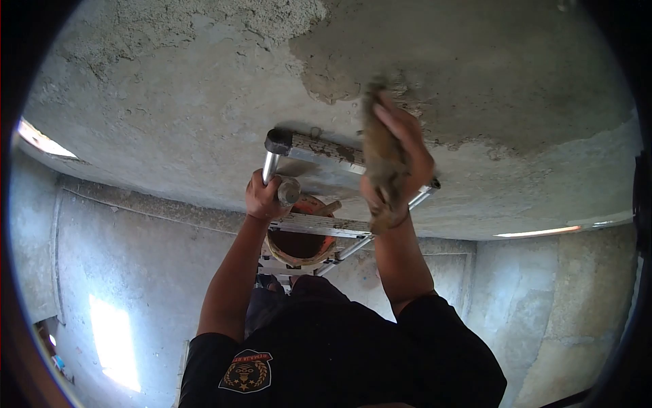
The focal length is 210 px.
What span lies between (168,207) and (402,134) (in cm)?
204.9

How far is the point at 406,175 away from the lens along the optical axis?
0.653 ft

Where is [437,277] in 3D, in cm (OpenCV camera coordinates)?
(171.3, 117.3, 285.1)

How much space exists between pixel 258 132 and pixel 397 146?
0.28 metres

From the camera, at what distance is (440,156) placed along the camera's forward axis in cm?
37.2

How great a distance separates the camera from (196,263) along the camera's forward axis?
1663 mm

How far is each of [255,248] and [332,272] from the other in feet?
5.70

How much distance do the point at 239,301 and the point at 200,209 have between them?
5.372 ft

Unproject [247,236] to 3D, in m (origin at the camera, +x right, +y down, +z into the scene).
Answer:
(-0.184, 0.073, 0.440)

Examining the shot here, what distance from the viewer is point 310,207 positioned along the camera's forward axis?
857mm

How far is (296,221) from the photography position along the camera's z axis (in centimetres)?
61.0

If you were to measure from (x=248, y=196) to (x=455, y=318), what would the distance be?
0.52 meters

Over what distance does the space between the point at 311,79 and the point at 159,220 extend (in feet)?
6.71

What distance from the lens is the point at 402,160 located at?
0.18 meters

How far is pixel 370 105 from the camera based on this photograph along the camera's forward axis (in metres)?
0.18

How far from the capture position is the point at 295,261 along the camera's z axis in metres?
0.66

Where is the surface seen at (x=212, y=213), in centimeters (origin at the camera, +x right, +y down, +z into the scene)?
(-105.1, 8.7, 167.2)

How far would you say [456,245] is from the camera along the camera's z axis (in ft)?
9.38
